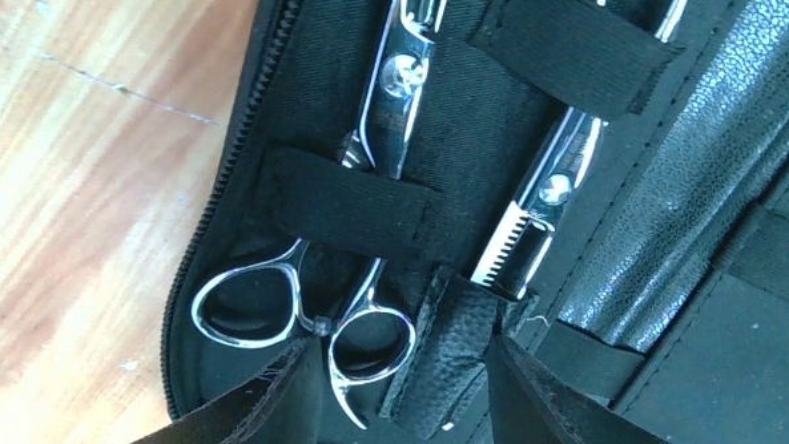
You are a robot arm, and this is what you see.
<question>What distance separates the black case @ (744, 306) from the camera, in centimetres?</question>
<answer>approx. 15.1 cm</answer>
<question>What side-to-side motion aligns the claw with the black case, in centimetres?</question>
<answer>right: 8.9 cm</answer>
